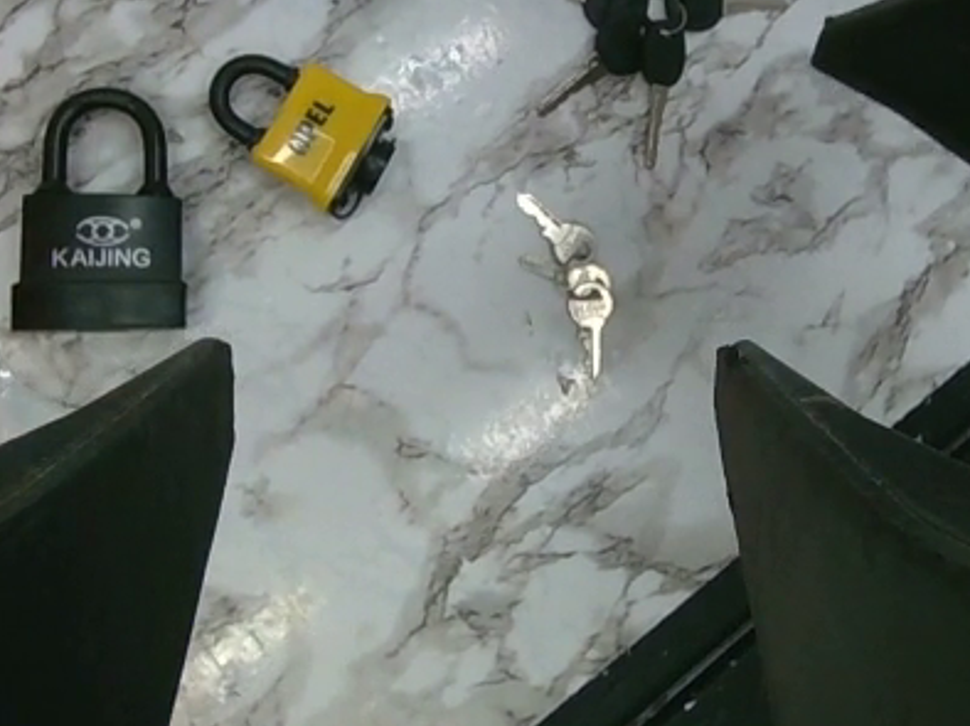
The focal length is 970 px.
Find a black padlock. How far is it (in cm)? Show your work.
Position in the image: (104, 244)
Edge pixels: (98, 89), (98, 331)
Size in the image = 331 − 89 = 242 px
Physical size ≈ 8.8 cm
Depth = focal length × physical size / size in the image = 970 × 8.8 / 242 = 35.3 cm
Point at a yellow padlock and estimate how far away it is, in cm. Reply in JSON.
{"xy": [321, 131], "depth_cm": 35.4}
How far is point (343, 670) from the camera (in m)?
0.370
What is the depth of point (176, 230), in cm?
34.3
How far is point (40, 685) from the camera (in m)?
0.089
